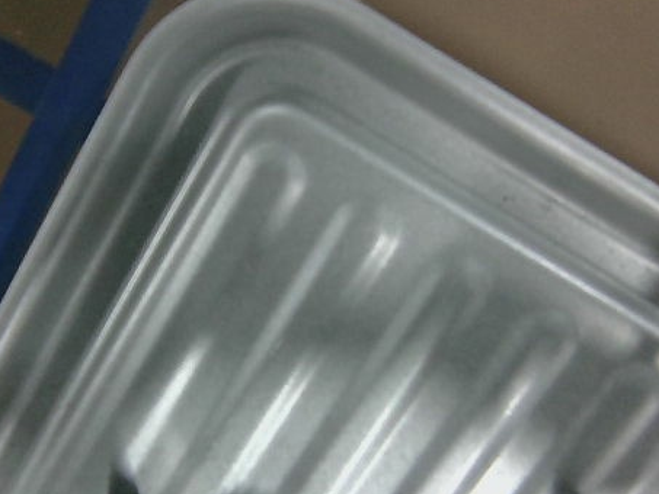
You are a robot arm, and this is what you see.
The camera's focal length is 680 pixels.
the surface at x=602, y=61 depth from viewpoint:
12.8cm
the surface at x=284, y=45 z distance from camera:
12.4cm
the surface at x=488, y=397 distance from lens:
13.7cm
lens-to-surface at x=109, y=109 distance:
11.7cm
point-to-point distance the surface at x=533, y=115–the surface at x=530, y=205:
1.8cm
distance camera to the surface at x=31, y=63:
12.9cm
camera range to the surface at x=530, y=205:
13.1cm
